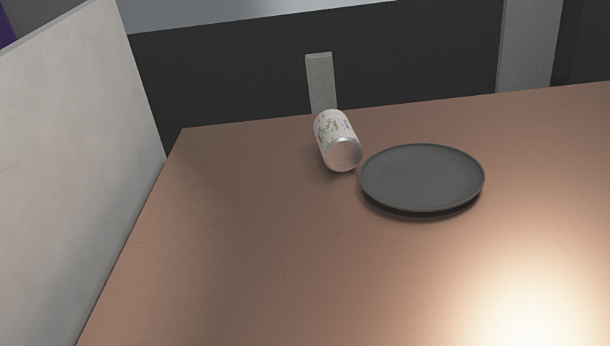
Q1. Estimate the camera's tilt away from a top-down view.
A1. 58°.

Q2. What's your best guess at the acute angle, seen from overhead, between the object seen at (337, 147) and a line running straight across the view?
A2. 82°.

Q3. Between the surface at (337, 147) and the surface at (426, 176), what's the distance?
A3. 14.9 cm.

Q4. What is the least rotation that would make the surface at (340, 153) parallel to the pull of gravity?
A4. 0°.

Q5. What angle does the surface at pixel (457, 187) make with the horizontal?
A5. 0°.

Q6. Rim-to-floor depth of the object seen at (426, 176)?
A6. 1.3 cm.

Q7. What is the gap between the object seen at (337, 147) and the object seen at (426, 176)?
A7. 0.7 cm.

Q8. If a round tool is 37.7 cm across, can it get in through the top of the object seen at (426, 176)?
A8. No.

